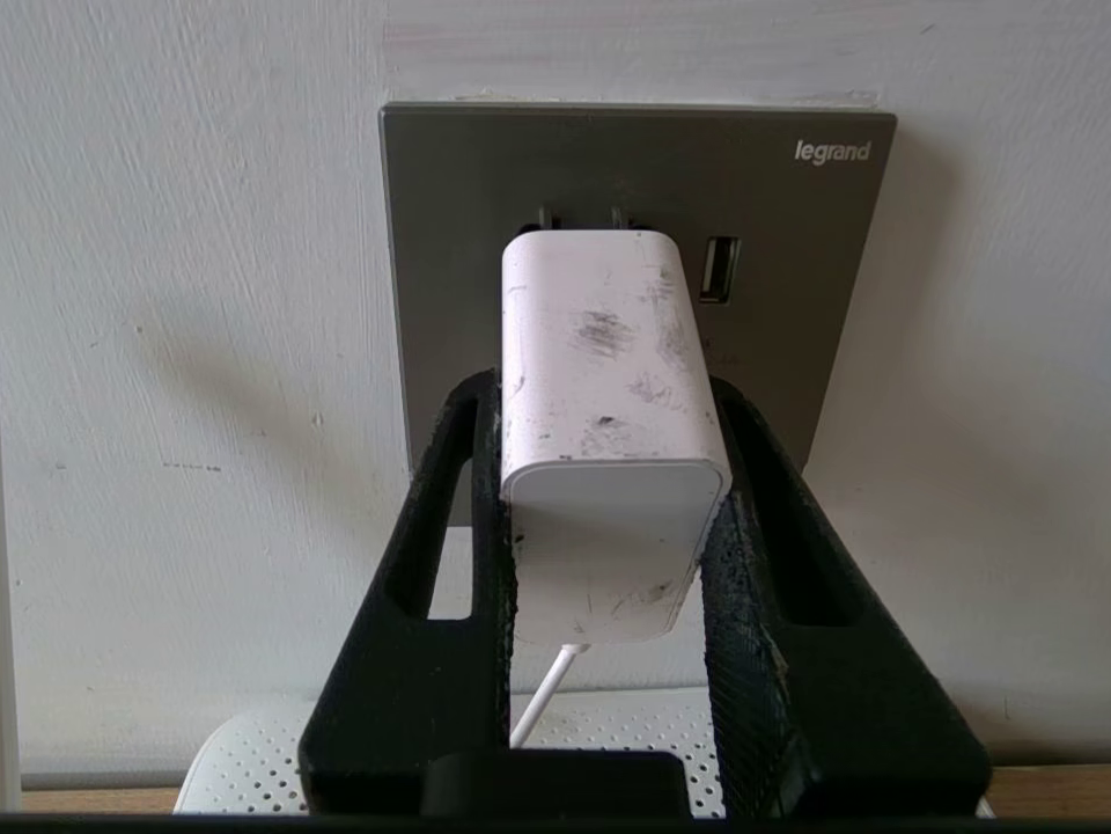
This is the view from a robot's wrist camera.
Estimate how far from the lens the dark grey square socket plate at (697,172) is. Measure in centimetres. Looking through the camera, the dark grey square socket plate at (697,172) is about 13.0 cm away.
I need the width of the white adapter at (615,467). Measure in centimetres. From the image, the width of the white adapter at (615,467) is estimated at 2.9 cm.
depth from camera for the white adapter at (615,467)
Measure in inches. The camera is separated from the white adapter at (615,467) by 3.8 in.
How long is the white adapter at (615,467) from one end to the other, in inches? Taking its longest dimension, the white adapter at (615,467) measures about 2.7 in.
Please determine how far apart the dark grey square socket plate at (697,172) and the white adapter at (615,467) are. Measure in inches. From the dark grey square socket plate at (697,172) to the white adapter at (615,467) it is 2.4 in.
